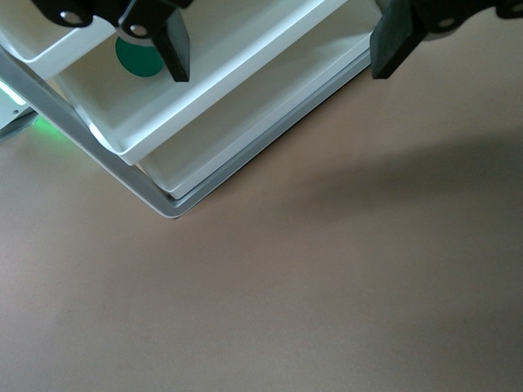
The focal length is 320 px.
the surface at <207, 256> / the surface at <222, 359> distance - 77 mm
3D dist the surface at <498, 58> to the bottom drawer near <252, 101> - 200 mm
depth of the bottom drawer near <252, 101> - 278 mm
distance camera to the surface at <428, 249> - 186 mm
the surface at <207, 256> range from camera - 248 mm
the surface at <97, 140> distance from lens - 226 mm
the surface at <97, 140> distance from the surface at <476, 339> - 258 mm
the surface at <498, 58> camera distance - 250 mm
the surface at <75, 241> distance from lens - 326 mm
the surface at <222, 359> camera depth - 195 mm
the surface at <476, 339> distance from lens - 152 mm
